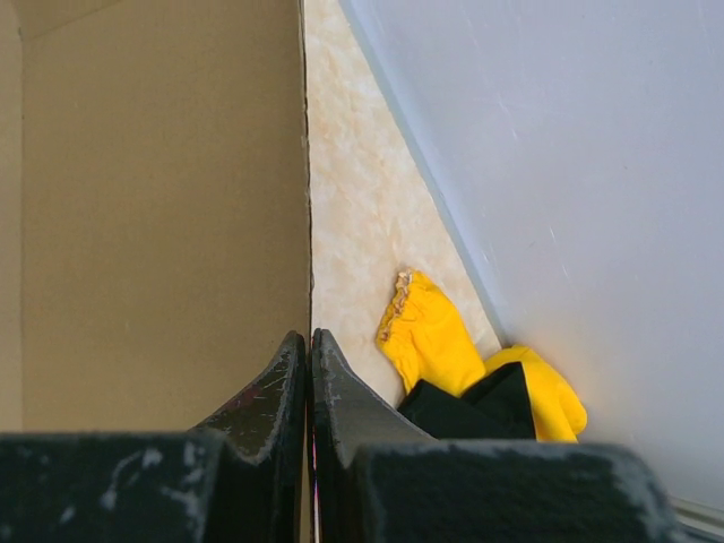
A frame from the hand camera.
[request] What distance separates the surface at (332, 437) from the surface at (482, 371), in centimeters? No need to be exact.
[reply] 44 cm
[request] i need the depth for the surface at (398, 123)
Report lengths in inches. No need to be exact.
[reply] 19 in
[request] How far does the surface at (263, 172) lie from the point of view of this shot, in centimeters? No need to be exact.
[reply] 19 cm
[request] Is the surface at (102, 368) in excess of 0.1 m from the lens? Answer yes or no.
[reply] Yes
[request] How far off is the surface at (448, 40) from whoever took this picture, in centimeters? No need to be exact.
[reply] 43 cm
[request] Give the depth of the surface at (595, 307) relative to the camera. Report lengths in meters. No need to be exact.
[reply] 0.49 m
